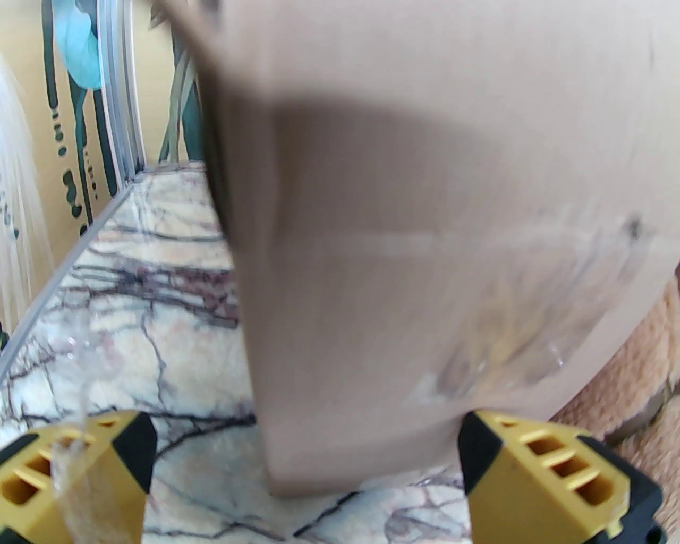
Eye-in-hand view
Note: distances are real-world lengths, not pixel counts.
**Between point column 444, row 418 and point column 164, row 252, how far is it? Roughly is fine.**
Straight line: 26cm.

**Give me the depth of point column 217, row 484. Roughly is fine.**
Its depth is about 15cm.

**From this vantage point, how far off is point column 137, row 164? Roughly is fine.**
46cm from the camera.

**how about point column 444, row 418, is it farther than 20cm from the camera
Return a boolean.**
false

